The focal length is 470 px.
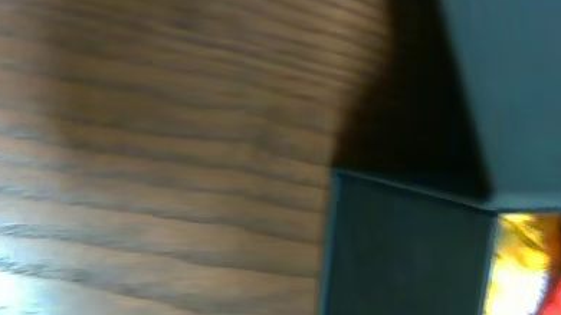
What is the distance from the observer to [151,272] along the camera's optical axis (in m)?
0.172

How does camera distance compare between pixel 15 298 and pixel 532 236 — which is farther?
pixel 532 236

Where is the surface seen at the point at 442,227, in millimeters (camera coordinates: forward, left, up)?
(145, -49, -22)

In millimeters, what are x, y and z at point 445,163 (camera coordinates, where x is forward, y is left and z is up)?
(225, -77, -3)

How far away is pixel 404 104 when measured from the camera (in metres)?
0.212

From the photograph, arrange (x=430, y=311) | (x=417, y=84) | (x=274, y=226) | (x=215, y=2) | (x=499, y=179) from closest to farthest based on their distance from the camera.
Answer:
(x=499, y=179) → (x=430, y=311) → (x=215, y=2) → (x=274, y=226) → (x=417, y=84)

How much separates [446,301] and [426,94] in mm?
104

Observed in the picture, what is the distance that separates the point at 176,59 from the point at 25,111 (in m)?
0.053

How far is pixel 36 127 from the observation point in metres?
0.149

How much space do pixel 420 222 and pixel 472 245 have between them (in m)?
0.021

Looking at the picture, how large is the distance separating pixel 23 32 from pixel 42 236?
0.067 metres

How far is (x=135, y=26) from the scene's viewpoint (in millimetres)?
159

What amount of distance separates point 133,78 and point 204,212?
5.6cm

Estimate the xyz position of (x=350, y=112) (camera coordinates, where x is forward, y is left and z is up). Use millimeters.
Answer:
(200, -29, 18)

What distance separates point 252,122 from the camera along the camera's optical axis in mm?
182

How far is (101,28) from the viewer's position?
154 millimetres

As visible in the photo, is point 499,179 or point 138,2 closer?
point 499,179

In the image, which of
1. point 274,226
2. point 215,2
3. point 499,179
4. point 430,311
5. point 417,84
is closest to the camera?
point 499,179

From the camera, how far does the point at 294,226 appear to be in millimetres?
195

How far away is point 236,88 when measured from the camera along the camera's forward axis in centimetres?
17.7

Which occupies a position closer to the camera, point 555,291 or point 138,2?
point 138,2

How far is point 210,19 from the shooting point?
0.170 m

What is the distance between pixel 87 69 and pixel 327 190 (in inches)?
4.14
